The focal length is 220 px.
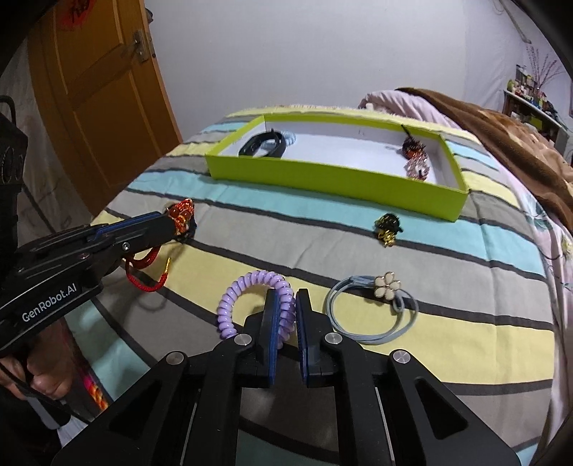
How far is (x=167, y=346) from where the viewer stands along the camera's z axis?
0.122 meters

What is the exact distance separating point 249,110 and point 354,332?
548 mm

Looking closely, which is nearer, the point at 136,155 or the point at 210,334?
the point at 210,334

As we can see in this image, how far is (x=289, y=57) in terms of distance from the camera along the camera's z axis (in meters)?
0.923

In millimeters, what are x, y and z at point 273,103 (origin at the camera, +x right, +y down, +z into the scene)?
(-67, -827, 1135)

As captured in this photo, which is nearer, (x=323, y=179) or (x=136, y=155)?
(x=323, y=179)

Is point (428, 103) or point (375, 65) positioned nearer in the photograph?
point (428, 103)

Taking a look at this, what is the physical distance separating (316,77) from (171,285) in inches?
52.91

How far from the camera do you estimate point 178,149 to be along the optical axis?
0.364 meters

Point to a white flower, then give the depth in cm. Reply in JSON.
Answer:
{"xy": [387, 286], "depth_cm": 12.1}

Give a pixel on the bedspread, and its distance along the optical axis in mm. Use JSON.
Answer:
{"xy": [448, 337], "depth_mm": 101}

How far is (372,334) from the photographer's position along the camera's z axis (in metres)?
0.114

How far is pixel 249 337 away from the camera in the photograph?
0.078 meters

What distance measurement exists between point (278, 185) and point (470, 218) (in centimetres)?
20.2

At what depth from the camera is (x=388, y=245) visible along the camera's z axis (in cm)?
15.6

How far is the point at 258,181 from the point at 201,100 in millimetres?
1251

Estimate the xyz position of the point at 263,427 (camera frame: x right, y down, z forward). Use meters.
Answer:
(-0.011, 0.098, 0.085)

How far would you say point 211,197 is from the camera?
230mm

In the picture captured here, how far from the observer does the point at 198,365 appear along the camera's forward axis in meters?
0.066

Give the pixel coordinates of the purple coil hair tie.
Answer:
(251, 283)
